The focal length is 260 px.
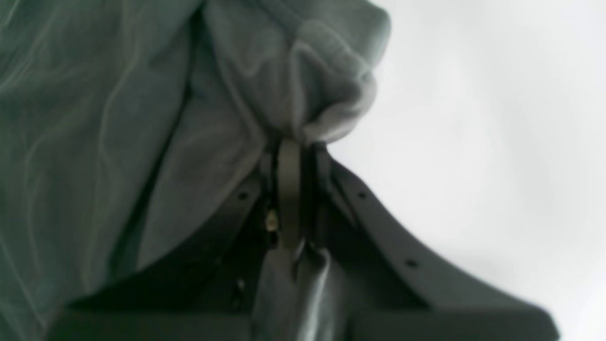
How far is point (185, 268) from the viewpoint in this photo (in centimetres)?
5.5

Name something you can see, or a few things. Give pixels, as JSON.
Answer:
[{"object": "t-shirt", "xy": [308, 94]}]
